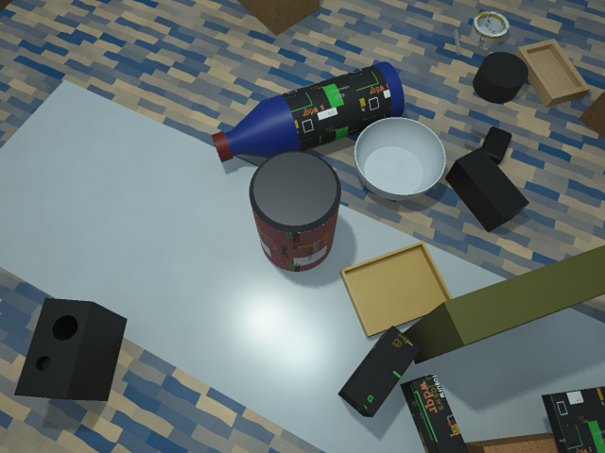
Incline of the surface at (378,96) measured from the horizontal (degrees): 38
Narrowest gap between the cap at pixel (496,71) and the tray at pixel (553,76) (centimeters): 1.6
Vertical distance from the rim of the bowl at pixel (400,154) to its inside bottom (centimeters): 3.3
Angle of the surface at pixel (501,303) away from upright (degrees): 90
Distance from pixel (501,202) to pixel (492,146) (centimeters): 8.6
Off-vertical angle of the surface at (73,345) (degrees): 90
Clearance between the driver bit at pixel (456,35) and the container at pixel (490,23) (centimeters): 1.5
